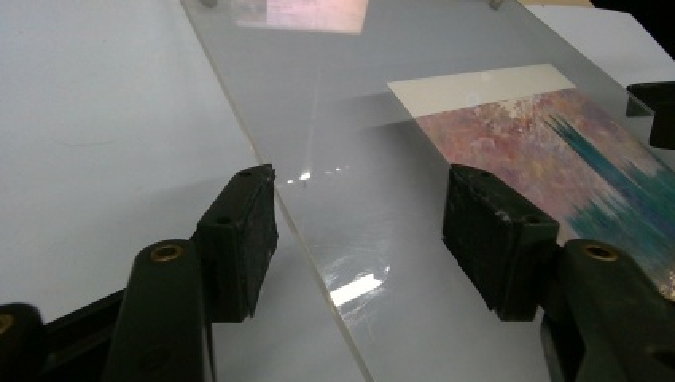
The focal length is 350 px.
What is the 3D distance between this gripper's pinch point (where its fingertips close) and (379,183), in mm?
49

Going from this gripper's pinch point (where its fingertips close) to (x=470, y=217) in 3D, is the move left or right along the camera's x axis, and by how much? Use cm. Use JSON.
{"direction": "right", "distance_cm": 2.4}

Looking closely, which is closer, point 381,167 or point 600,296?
point 600,296

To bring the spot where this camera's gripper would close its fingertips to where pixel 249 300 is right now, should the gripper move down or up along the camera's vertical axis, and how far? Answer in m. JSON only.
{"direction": "down", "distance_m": 0.021}

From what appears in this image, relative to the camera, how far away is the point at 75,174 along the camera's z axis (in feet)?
0.38

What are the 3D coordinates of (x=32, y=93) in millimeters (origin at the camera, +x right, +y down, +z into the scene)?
(-108, -35, 121)

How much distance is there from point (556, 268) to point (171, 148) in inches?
5.04

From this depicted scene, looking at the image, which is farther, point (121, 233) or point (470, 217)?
point (121, 233)

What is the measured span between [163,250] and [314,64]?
136mm

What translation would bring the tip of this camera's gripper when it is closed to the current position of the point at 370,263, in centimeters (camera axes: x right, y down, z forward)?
(0.3, 2.7, 2.8)

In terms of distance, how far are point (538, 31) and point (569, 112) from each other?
148 millimetres

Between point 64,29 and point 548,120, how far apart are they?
0.713ft

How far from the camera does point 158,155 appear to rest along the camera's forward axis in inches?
5.04

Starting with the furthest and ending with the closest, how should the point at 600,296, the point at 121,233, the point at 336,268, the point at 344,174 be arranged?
1. the point at 344,174
2. the point at 336,268
3. the point at 121,233
4. the point at 600,296

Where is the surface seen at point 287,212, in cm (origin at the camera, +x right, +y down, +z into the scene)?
(-1.9, 0.8, 13.3)

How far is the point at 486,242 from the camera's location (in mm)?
82

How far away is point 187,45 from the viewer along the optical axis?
0.507 ft

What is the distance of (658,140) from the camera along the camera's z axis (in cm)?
17.8

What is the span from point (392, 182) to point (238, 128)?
0.240 ft

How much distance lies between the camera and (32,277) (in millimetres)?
99

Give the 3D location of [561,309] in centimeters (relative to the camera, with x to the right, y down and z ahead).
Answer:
(4.5, 2.4, 6.9)

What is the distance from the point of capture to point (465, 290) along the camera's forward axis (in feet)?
0.49

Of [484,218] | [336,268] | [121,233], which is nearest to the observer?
[484,218]

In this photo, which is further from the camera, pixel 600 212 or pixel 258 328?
pixel 600 212

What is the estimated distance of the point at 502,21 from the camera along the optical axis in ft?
0.89

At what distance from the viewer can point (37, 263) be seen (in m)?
0.10

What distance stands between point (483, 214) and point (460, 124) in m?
0.07
